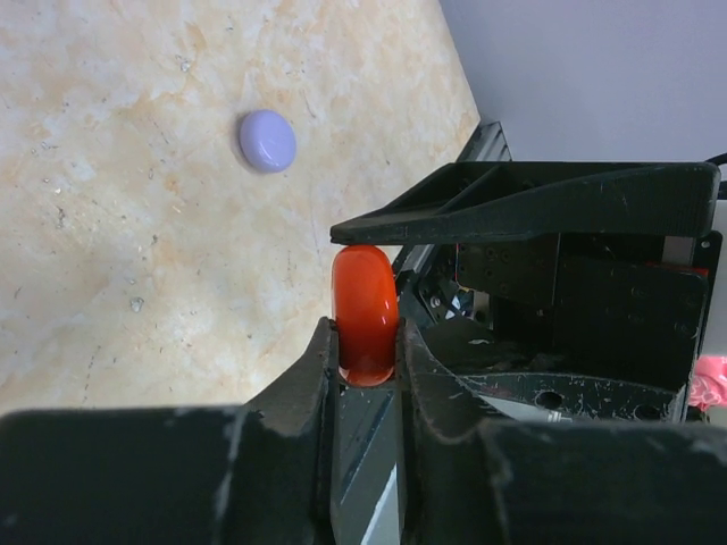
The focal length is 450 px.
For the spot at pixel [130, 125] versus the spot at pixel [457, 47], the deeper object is the spot at pixel [457, 47].
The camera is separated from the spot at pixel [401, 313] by 50.0 cm.
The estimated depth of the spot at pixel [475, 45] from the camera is 68.8 cm.
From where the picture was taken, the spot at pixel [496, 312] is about 21.3 cm away.
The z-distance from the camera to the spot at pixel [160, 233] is 29.2 cm.
